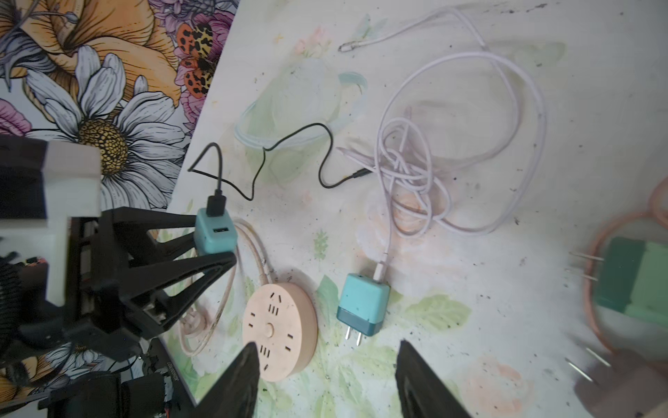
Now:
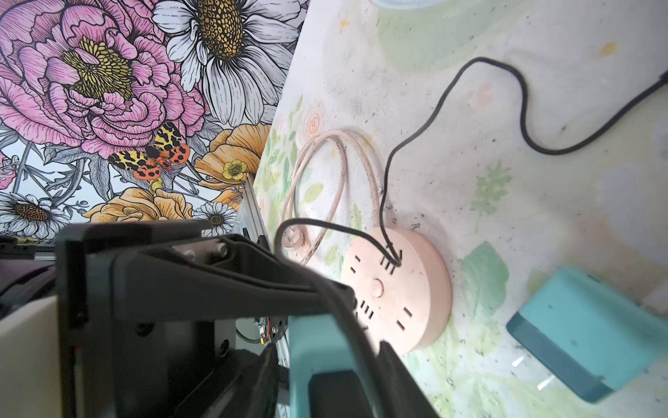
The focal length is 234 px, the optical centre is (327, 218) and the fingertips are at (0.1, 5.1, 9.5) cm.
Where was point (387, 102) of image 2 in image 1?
[259, 202]
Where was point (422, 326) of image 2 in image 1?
[299, 340]
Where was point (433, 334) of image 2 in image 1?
[309, 346]
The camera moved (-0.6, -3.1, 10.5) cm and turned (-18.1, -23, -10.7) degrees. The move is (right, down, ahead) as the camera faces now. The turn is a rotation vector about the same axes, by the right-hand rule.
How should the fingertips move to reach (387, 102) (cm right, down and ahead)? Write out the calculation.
In image 1: (259, 202)
Lens distortion: small
Corrected for the turn = (259, 202) rotated by (18.1, 23, 10.7) degrees = (365, 120)
Disparity in x = 365 - 387 = -22 px
Pixels from centre = 365 - 327 = 38 px
Depth = (focal length · move right - pixels from centre · move ahead) / disparity = (234 · (-0.6) - 38 · 10.5) / (-22) = (-140.4 - 399) / (-22) = -539.4 / (-22) = 24.5 cm
Right of the camera ≈ 6.3 cm
Down from the camera ≈ -11.3 cm
Offset = (right, down, depth) - fingertips = (6.3, -11.3, 24.5) - (0.1, 5.1, 9.5) = (6.2, -16.4, 15.0) cm
Between the fingers? no
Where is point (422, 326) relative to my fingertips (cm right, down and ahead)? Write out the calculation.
In image 1: (299, 340)
Lens distortion: small, but non-square pixels can throw off triangulation
Depth by eye ≈ 16.8 cm
Right of the camera ≈ 6.8 cm
Down from the camera ≈ 7.2 cm
Offset = (right, down, depth) - fingertips = (6.8, 7.2, 16.8) - (0.1, 5.1, 9.5) = (6.7, 2.1, 7.3) cm
Between the fingers? no
